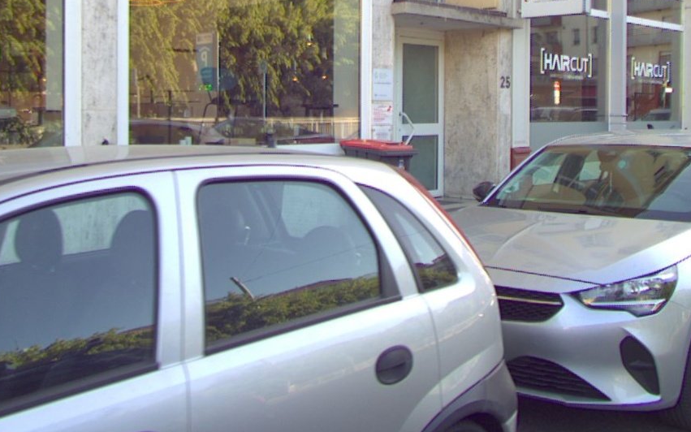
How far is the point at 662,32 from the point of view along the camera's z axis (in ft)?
50.9

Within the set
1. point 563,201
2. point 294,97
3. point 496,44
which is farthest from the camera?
point 496,44

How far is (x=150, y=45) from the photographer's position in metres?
12.1

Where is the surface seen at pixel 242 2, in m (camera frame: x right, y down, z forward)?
(-1.39, -2.76, 10.56)

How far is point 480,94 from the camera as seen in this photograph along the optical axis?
11.1 meters

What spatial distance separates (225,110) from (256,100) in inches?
26.6

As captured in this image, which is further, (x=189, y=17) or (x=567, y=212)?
(x=189, y=17)

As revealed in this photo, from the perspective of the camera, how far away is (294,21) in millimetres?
9884

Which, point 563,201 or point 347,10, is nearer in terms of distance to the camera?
point 563,201

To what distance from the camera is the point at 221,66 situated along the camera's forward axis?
35.9ft

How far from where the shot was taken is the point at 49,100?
22.1 ft

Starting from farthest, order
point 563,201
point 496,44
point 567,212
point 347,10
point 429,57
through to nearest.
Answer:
1. point 429,57
2. point 496,44
3. point 347,10
4. point 563,201
5. point 567,212

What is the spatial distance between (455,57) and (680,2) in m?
6.69

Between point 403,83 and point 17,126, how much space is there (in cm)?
550

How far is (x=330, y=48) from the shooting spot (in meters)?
9.51

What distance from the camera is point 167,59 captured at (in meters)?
11.8

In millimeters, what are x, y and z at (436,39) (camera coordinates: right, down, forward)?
(1247, -2354, 11170)

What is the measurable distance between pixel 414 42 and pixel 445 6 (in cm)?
226

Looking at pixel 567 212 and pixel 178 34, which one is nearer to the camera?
pixel 567 212

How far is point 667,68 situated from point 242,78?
8342 millimetres

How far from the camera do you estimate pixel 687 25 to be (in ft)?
51.1

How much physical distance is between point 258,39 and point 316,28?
1.16 metres

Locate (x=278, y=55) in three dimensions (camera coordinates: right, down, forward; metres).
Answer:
(-0.85, -1.96, 10.12)
